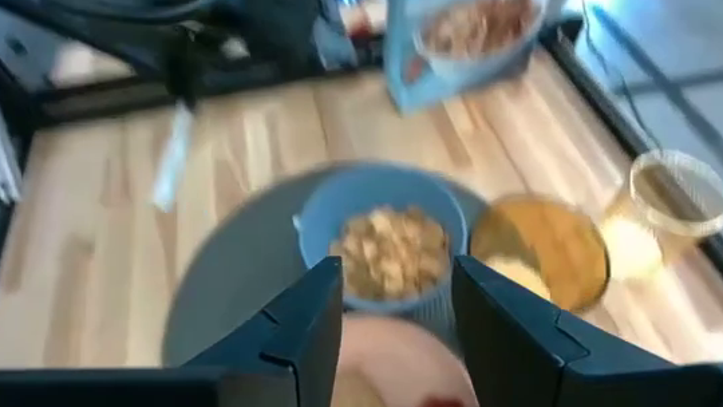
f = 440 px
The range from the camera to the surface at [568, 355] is 6 centimeters.
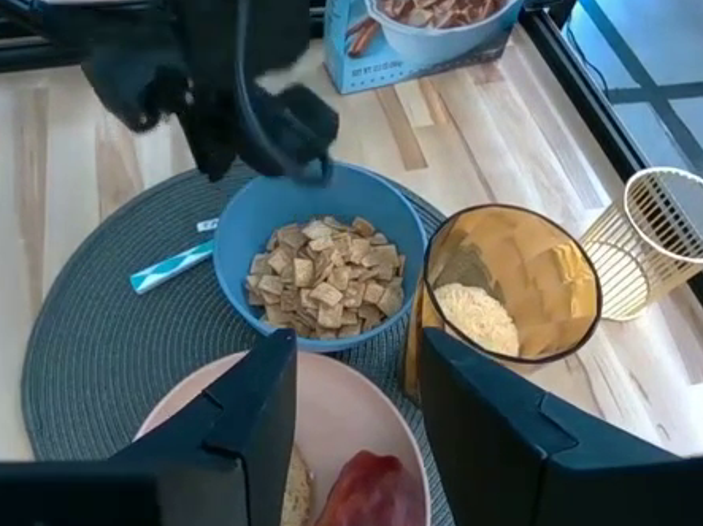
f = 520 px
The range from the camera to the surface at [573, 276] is 28 centimeters.
